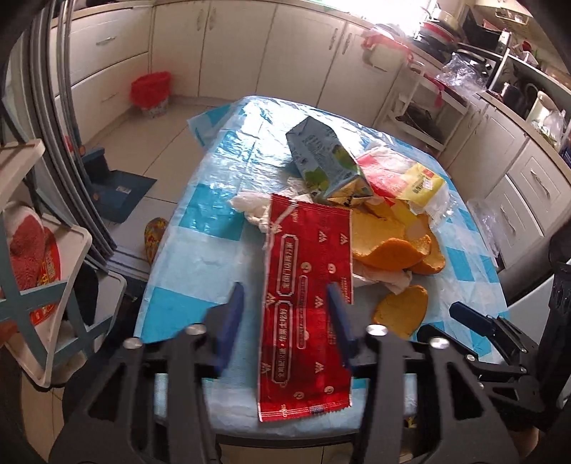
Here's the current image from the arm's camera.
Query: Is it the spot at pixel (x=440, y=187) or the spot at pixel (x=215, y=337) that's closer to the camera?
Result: The spot at pixel (x=215, y=337).
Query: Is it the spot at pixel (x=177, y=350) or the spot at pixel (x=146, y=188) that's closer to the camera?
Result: The spot at pixel (x=177, y=350).
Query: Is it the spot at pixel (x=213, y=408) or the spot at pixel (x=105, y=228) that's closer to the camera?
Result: The spot at pixel (x=213, y=408).
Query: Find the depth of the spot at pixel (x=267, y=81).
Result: 1.026 m.
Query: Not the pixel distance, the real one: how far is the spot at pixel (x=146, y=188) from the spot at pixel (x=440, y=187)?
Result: 0.866 m.
